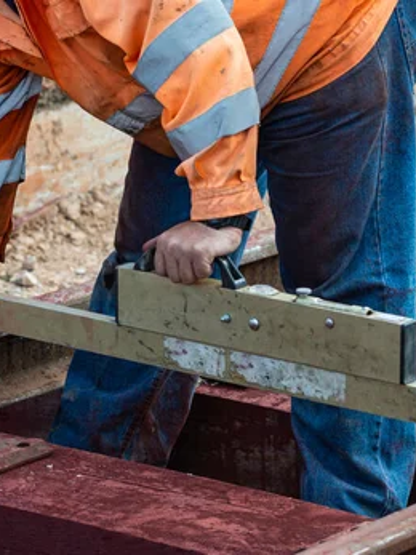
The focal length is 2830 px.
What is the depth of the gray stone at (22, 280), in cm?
973.0
